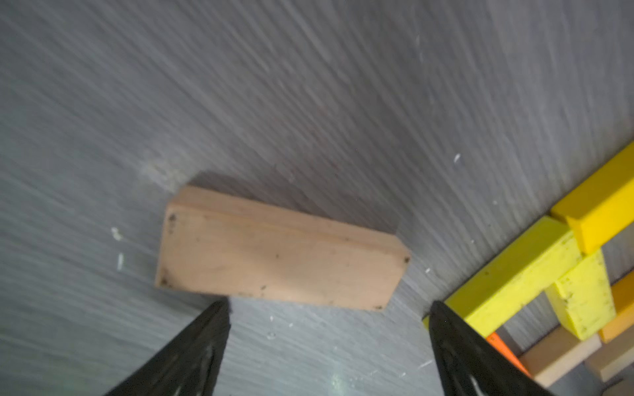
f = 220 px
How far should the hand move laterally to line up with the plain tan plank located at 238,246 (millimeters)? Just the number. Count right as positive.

-28

